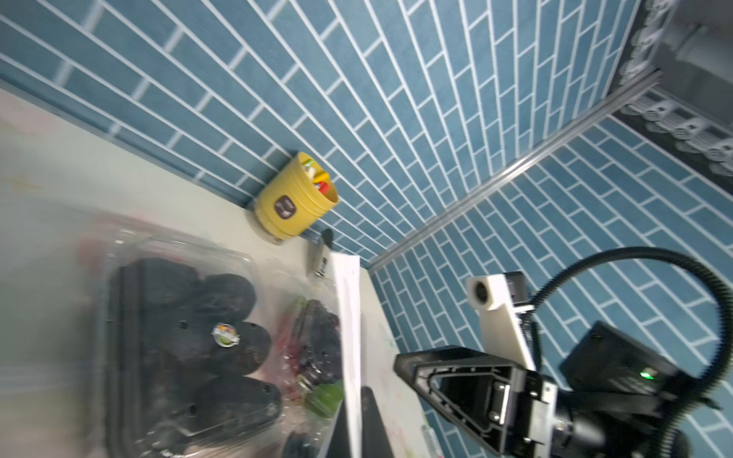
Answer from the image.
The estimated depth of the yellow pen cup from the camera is 0.486 metres.
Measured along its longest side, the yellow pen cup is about 0.174 metres.
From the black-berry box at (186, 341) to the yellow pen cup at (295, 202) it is 0.310 metres.
